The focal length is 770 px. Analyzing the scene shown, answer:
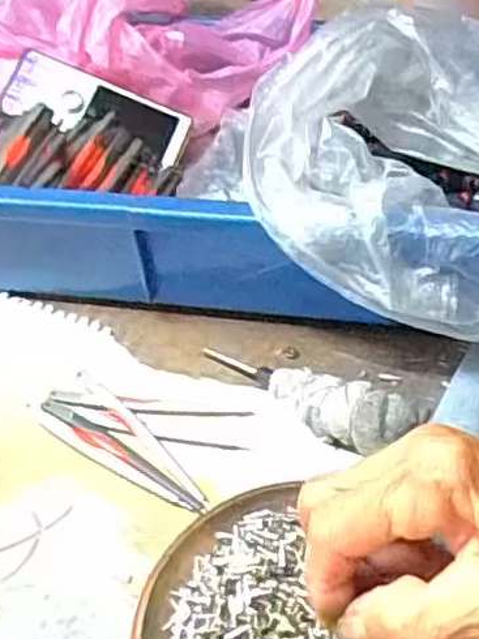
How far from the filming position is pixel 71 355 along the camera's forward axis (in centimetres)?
41.5

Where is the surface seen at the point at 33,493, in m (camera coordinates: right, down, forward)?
(-0.091, 0.077, 0.352)

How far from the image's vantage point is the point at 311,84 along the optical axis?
0.393 meters

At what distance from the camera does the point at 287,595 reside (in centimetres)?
28.4

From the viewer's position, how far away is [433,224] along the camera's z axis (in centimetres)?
35.2

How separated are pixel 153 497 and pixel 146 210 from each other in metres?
0.139

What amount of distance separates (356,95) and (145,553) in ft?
0.829

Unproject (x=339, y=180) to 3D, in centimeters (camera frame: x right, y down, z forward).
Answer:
(5.0, -6.9, 38.5)

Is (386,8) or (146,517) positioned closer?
(146,517)

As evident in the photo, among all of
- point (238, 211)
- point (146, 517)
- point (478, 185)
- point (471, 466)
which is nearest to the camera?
point (471, 466)

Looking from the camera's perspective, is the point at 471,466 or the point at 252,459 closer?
the point at 471,466

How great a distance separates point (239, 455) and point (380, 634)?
0.459ft

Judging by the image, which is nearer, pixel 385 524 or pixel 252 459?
pixel 385 524

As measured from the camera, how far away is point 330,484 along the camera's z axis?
255 mm

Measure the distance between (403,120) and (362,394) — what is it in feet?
0.572

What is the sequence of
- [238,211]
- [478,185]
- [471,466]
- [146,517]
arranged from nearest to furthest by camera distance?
1. [471,466]
2. [146,517]
3. [238,211]
4. [478,185]

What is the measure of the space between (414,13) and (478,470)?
0.278 m

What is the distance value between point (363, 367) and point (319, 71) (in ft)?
0.504

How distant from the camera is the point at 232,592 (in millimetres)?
285

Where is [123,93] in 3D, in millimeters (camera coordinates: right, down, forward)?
(-80, -157, 548)

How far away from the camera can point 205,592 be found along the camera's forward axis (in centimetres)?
28.7

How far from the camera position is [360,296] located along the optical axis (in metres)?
0.363

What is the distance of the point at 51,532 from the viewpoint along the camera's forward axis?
33.5 centimetres
